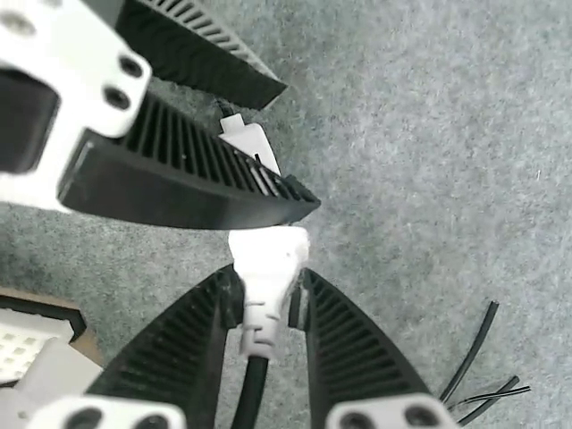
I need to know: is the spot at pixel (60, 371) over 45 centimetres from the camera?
no

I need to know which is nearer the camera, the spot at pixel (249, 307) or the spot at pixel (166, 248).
the spot at pixel (249, 307)

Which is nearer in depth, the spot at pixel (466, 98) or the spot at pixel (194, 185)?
the spot at pixel (194, 185)

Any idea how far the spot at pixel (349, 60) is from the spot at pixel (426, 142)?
7.0 centimetres

